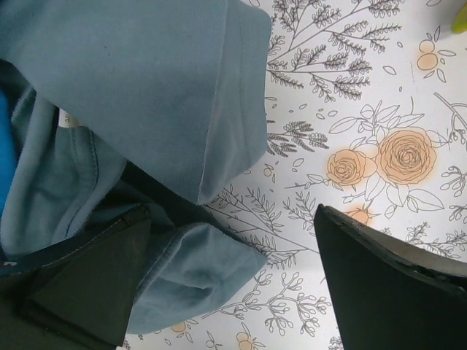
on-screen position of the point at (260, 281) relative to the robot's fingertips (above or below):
below
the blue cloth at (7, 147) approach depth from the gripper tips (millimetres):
13
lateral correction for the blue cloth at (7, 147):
left
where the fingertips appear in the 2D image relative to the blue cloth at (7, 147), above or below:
below
